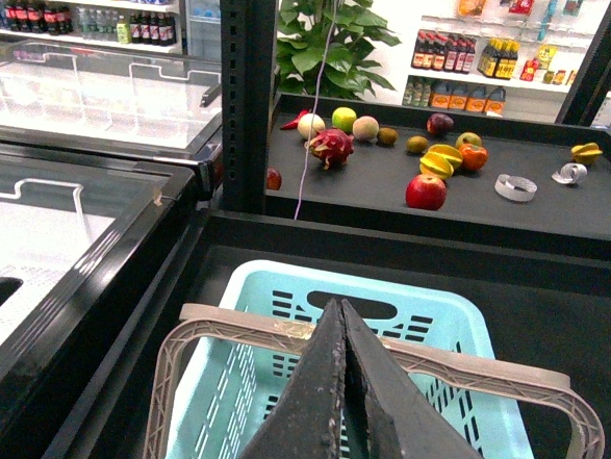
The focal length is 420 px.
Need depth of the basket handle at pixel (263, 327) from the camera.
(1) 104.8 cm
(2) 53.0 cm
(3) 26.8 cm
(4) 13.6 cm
(3)

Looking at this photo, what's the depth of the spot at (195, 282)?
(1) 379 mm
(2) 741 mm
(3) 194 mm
(2)

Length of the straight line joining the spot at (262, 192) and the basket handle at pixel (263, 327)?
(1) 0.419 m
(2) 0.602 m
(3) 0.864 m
(2)

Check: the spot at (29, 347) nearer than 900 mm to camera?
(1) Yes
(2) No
(1)

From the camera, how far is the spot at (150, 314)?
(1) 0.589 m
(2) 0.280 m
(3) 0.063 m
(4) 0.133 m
(1)

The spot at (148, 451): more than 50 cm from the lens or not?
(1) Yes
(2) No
(2)

